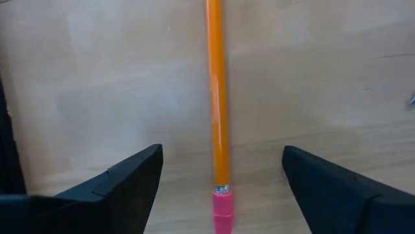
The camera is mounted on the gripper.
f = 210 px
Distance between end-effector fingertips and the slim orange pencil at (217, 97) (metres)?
About 0.031 metres
